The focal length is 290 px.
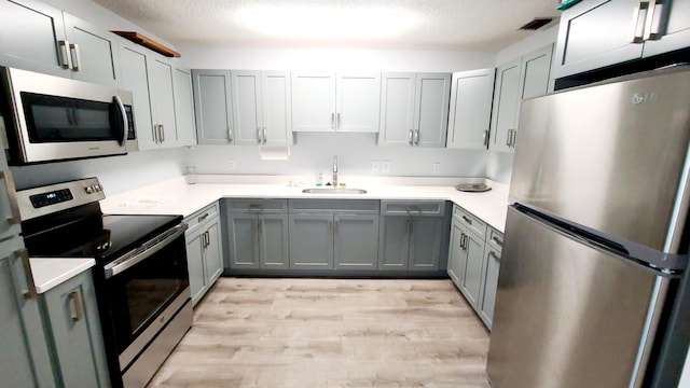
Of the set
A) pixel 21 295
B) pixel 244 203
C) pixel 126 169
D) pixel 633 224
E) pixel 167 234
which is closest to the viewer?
pixel 633 224

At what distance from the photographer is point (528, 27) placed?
2.46 metres

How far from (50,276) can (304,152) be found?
2.46 meters

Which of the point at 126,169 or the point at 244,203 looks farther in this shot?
the point at 244,203

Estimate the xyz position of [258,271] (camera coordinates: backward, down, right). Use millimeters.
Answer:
(-3043, 809, -911)

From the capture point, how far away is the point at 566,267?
43.9 inches

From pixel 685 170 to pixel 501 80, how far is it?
2076 millimetres

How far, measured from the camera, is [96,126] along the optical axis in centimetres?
167

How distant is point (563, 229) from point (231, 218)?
8.78ft

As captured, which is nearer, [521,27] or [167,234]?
[167,234]

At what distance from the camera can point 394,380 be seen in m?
1.82

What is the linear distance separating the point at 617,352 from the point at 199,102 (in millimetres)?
3420

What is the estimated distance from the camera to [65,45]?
4.95 feet

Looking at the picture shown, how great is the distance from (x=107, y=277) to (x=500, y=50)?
12.7 ft

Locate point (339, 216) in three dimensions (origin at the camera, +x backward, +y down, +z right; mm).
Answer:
(-2912, 222, -60)

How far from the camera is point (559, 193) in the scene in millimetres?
1147

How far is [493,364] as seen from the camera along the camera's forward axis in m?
1.68

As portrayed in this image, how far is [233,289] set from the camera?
2828 millimetres

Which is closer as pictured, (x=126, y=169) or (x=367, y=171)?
(x=126, y=169)

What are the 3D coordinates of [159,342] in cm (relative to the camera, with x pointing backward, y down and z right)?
(-183, 94, -117)

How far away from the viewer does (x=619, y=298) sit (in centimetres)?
92

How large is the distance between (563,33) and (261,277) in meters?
3.05

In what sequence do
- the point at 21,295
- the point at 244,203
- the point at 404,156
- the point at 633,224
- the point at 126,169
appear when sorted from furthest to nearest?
the point at 404,156 → the point at 244,203 → the point at 126,169 → the point at 21,295 → the point at 633,224
